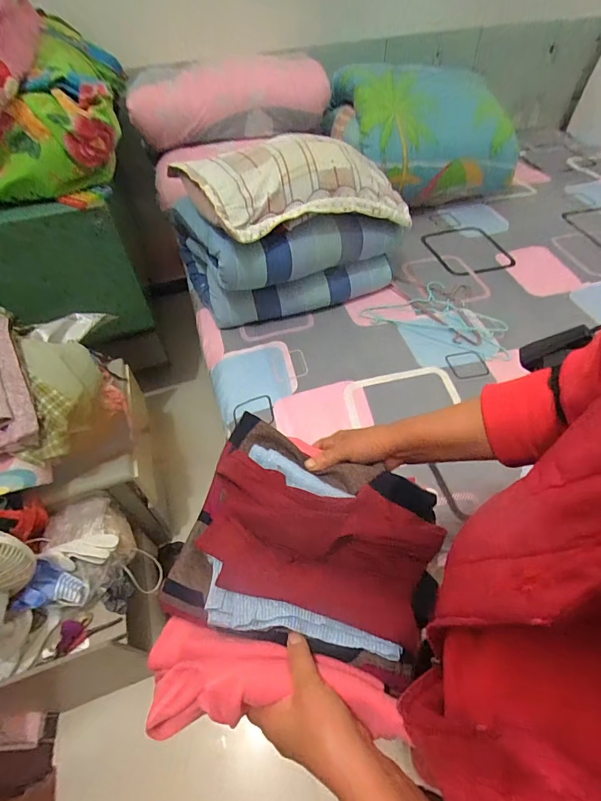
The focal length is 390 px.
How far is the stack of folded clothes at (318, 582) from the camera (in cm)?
41.3
